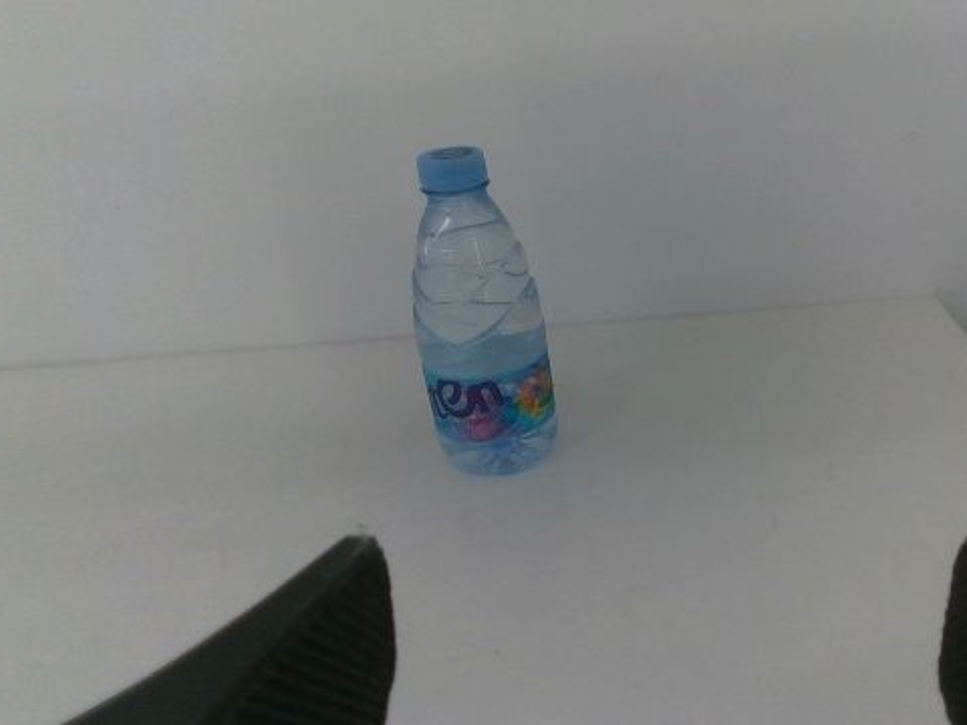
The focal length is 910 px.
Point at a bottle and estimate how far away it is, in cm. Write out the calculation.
Location: (480, 323)
Opposite edges: (444, 150), (508, 472)
Apparent size = √((508 − 444)² + (472 − 150)²) = 328 px
Real size ≈ 16.7 cm
Distance = focal length × real size / apparent size = 910 × 16.7 / 328 = 46.3 cm
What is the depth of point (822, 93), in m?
0.585
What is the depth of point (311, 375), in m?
0.599
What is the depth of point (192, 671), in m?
0.082
